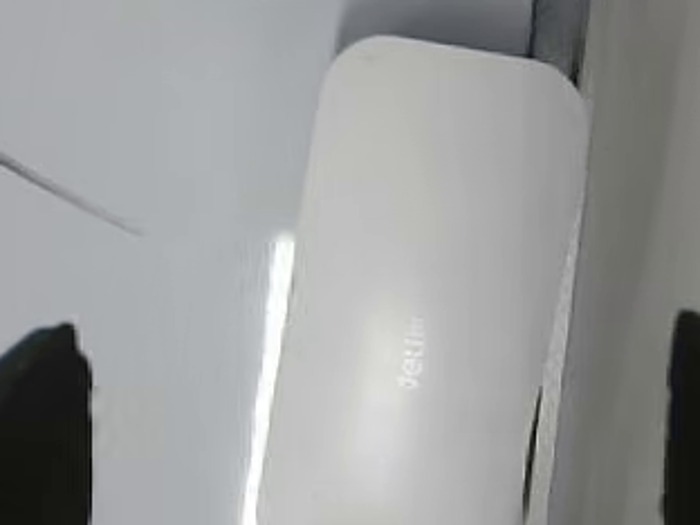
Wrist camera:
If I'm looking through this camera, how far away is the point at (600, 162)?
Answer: From where the picture was taken, the point at (600, 162) is about 27.9 cm away.
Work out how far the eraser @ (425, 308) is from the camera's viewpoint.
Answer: The eraser @ (425, 308) sits 28.9 cm from the camera.
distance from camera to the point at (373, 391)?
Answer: Measured from the camera, the point at (373, 391) is 29.5 cm away.
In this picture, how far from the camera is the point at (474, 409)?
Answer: As far as I can tell, the point at (474, 409) is 29.3 cm from the camera.
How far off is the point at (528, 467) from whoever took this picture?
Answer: The photo places the point at (528, 467) at a depth of 30.3 cm.
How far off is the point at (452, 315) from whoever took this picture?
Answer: The z-distance from the camera to the point at (452, 315) is 28.8 cm.
